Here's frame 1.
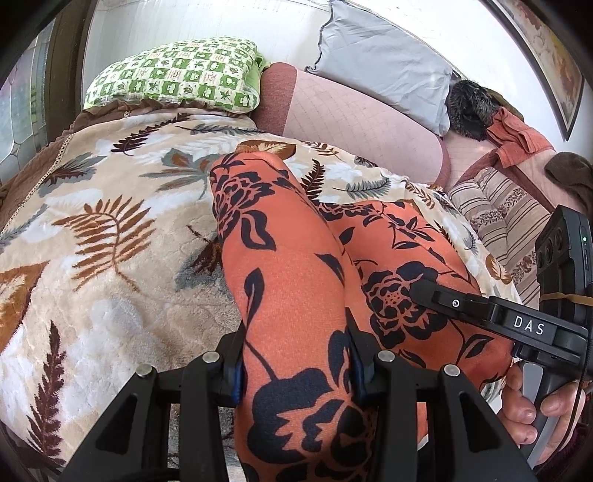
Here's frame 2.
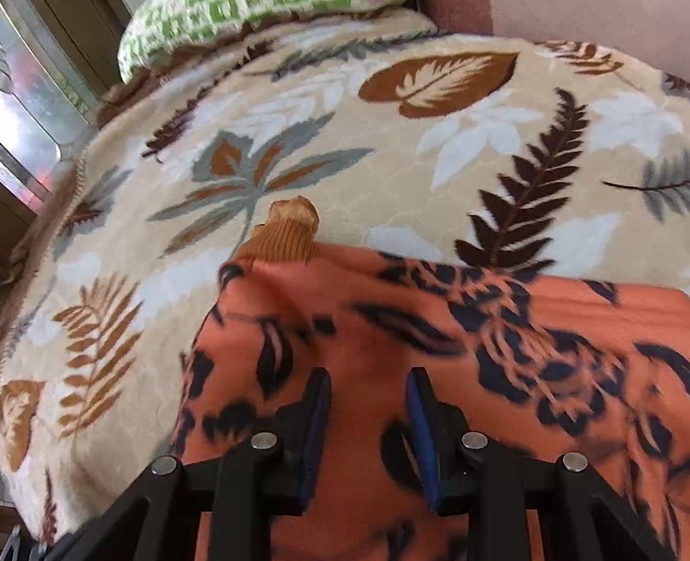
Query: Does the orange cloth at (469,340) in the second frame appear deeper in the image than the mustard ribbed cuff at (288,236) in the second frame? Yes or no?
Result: no
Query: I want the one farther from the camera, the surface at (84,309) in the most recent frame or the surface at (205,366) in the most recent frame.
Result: The surface at (84,309) in the most recent frame is the more distant one.
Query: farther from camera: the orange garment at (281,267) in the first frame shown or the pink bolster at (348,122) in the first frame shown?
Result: the pink bolster
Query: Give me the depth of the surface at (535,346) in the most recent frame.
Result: 11.5 centimeters.
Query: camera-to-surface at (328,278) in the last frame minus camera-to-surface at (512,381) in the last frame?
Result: Close to 2.6 centimeters.
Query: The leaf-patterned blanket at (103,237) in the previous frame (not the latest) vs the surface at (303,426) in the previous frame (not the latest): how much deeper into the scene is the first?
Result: 12.9 centimeters farther.
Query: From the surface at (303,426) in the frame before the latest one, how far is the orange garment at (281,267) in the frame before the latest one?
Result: roughly 6.1 centimeters
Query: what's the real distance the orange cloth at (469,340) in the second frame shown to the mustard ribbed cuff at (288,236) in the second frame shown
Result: 8.7 centimeters or so.
